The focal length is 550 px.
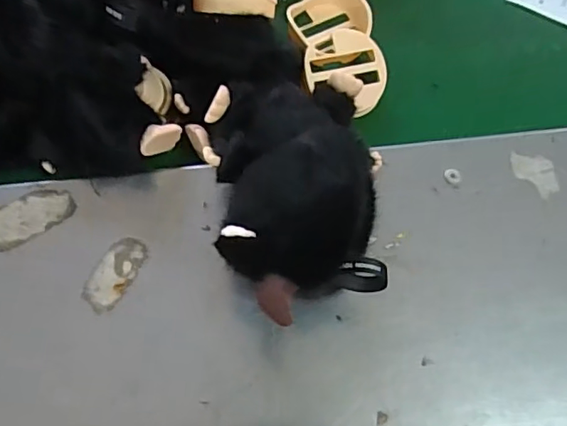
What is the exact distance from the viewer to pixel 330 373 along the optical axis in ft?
0.93

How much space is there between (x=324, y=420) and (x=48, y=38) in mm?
252

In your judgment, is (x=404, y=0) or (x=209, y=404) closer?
(x=209, y=404)

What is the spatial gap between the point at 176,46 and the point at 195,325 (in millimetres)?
165

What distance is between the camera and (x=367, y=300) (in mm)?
298

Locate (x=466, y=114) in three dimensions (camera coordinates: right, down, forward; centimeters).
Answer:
(12.5, -6.7, 37.7)

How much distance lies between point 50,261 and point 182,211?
76mm

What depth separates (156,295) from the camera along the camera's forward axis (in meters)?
0.30

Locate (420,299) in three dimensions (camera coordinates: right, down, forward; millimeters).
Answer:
(75, 47, 301)

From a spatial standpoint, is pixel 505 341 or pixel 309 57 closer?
pixel 505 341

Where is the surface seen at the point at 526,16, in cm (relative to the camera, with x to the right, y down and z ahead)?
(18.2, -14.7, 41.7)

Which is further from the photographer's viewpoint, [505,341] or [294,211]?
[505,341]

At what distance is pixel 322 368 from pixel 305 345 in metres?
0.01

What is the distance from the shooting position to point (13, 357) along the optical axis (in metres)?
0.28

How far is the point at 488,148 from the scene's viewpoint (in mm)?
338

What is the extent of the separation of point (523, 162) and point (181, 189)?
0.21m

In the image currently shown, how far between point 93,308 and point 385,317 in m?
0.16

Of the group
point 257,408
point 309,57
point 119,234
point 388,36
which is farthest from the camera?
point 388,36

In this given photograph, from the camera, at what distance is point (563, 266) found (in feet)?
1.02

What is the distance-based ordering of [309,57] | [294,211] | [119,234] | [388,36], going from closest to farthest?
1. [294,211]
2. [119,234]
3. [309,57]
4. [388,36]

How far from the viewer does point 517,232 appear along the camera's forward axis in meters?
0.32

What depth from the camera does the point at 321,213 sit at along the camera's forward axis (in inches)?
9.64

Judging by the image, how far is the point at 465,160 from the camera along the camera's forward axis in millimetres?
333
